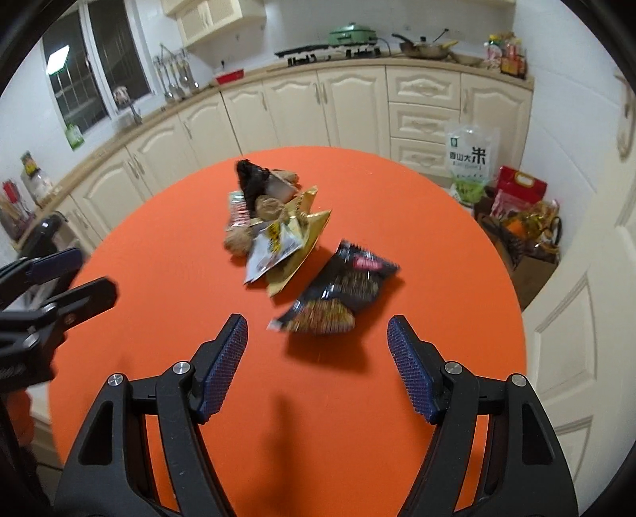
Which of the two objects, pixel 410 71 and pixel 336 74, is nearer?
pixel 410 71

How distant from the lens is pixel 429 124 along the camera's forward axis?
45.52 inches

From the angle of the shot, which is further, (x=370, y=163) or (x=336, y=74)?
(x=336, y=74)

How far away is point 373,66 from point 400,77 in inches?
6.44

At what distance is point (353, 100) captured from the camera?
1251mm

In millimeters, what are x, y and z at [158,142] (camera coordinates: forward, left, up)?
(1204, 997, 718)

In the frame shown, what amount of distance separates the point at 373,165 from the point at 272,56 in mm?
2185

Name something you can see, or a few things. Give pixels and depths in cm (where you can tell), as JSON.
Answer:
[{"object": "black snack wrapper", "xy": [342, 286], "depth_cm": 15.3}, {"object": "rice bag", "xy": [471, 159], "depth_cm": 107.4}, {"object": "white door", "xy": [588, 278]}]

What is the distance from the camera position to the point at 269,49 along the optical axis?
5.210 ft

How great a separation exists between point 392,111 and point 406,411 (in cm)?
148.8

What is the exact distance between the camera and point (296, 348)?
0.494ft

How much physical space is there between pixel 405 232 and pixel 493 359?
12.8 centimetres

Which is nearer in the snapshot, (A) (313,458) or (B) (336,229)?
(A) (313,458)

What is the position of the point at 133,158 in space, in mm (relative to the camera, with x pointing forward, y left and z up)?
(1080, 1082, 581)

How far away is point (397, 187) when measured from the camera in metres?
0.250

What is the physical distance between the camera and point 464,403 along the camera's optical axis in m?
0.055

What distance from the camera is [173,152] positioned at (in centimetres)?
133.9

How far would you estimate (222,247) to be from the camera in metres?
0.232
